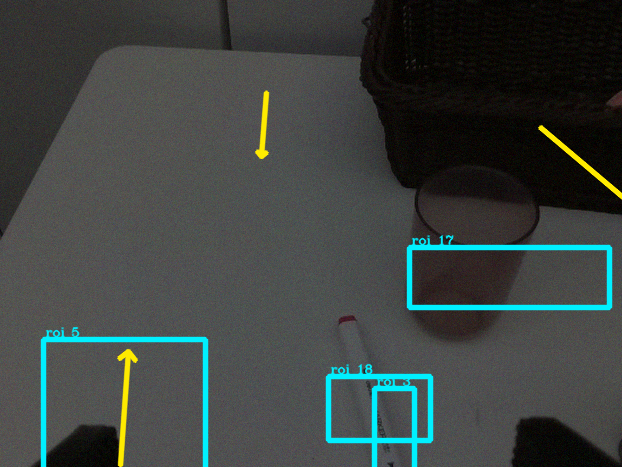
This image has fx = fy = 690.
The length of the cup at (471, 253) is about 99 mm.
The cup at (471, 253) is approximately 58 mm in width.
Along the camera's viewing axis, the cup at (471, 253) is 343 mm out.
